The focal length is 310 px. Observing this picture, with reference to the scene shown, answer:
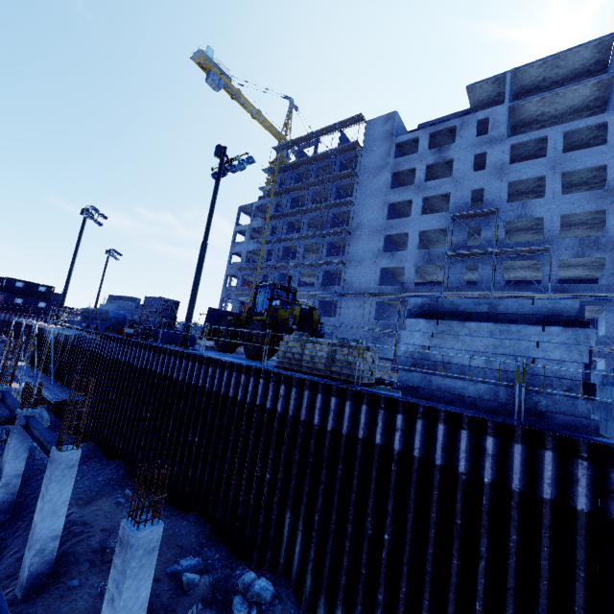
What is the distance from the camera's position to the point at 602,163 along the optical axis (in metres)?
25.5

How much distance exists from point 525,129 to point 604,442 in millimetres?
39859

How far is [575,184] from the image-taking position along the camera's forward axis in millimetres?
29156

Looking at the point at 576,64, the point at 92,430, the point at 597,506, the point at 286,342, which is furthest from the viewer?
the point at 576,64

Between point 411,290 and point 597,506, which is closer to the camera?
point 597,506

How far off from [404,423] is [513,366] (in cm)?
293

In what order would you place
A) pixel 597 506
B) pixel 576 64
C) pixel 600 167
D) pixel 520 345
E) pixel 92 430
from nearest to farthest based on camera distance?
pixel 597 506, pixel 520 345, pixel 92 430, pixel 600 167, pixel 576 64

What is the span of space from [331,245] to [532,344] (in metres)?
36.7

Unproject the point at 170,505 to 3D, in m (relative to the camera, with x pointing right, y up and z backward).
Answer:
(-5.56, -8.06, -12.48)

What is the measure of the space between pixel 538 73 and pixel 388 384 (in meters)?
39.3

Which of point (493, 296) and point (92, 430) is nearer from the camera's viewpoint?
point (92, 430)

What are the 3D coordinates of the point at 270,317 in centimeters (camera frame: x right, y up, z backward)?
(-190, -52, -1577)

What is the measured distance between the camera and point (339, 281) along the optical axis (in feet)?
146

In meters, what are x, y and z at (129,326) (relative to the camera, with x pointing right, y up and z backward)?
(-11.29, -1.25, -19.48)

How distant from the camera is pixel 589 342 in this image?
21.5 feet

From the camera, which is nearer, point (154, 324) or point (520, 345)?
point (520, 345)

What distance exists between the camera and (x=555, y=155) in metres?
27.6

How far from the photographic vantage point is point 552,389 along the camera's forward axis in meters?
6.76

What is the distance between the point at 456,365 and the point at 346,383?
351cm

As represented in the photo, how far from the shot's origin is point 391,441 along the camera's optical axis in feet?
26.0

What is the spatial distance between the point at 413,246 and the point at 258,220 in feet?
81.3

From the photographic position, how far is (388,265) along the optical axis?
1383 inches

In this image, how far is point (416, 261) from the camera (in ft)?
109
